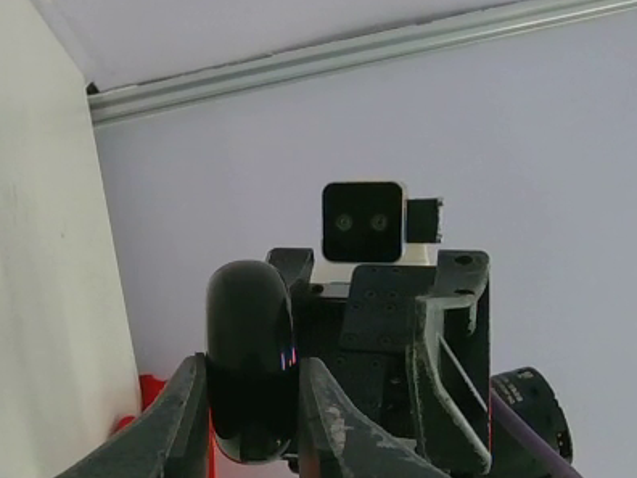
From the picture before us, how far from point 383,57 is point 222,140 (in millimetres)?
232

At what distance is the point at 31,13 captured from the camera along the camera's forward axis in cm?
59.7

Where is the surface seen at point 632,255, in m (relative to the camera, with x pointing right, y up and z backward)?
(0.387, -0.022, -0.809)

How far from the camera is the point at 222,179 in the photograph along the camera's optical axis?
806 millimetres

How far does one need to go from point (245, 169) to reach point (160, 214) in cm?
12.3

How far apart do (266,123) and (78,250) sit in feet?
1.10

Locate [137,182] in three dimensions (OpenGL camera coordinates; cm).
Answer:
(-23.4, 7.2, -80.1)

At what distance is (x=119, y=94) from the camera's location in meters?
0.80

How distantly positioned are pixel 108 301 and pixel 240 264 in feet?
1.76

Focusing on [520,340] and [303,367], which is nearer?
[303,367]

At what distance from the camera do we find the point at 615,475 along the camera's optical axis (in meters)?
0.76

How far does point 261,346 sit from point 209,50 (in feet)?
2.31

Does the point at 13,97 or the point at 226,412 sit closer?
the point at 226,412

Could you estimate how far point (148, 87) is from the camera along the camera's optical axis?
807mm

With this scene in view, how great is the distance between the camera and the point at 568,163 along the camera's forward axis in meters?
0.83

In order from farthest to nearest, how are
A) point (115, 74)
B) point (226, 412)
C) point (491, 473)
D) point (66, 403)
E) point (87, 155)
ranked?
point (115, 74) → point (87, 155) → point (66, 403) → point (491, 473) → point (226, 412)

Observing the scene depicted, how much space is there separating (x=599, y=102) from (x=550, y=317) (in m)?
0.29

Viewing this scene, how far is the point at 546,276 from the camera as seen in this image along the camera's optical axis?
79.9 centimetres

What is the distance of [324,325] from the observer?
0.933 feet

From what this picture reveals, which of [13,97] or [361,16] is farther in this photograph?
[361,16]

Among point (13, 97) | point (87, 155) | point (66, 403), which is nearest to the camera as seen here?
point (66, 403)

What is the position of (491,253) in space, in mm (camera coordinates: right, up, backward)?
(213, -19, -802)

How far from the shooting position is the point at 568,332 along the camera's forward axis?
2.579 ft
